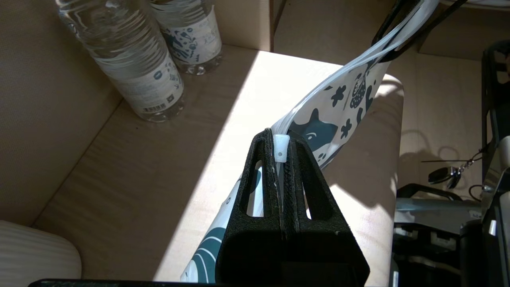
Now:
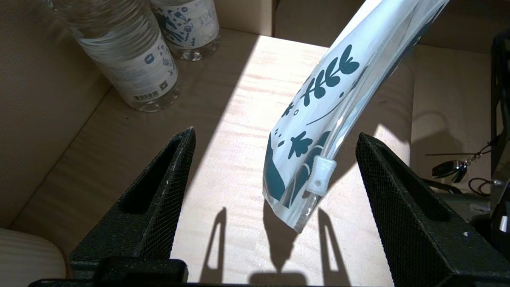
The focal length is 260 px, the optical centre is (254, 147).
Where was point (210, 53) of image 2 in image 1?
[214, 67]
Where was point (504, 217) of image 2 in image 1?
[493, 221]
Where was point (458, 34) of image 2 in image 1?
[457, 44]
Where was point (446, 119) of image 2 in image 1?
[446, 127]
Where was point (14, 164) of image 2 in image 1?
[37, 169]
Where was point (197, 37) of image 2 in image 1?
[201, 53]
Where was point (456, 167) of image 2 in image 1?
[451, 173]
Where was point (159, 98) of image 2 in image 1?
[166, 110]
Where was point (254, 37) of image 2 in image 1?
[254, 53]
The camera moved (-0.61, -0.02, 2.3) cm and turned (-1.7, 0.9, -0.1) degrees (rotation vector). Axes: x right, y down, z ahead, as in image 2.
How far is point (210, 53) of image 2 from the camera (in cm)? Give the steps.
In image 1: (214, 67)
Lens distortion: small
Without the rotation = (214, 67) rotated by (1.7, -0.9, 0.1) degrees = (210, 58)
Disparity in y = 58 - 53 = 5 px, too small to triangulate
Depth by eye ~ 32.8 cm
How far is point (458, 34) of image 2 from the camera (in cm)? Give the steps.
In image 1: (457, 44)
Lens distortion: small
Without the rotation = (457, 44) rotated by (1.7, -0.9, 0.1) degrees = (453, 37)
Disparity in x = 453 - 458 = -5 px, too small to triangulate
Depth by eye ~ 121.9 cm
